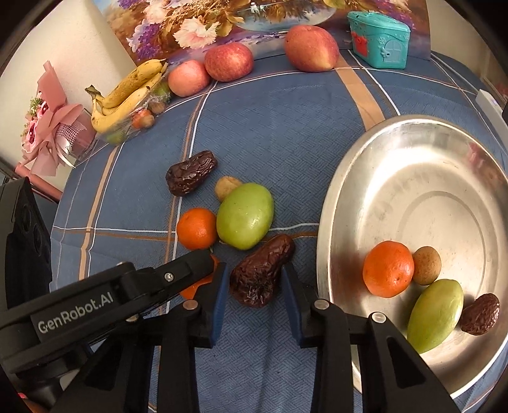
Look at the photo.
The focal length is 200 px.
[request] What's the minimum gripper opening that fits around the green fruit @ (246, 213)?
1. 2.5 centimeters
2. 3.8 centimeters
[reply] 2. 3.8 centimeters
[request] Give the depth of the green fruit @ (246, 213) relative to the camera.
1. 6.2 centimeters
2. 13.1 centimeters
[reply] 2. 13.1 centimeters
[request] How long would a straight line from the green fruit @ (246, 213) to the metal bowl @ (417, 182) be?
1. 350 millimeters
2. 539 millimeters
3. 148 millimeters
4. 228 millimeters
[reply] 3. 148 millimeters
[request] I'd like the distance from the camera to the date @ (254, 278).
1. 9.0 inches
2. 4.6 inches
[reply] 2. 4.6 inches
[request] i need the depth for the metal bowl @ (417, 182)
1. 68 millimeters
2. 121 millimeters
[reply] 2. 121 millimeters
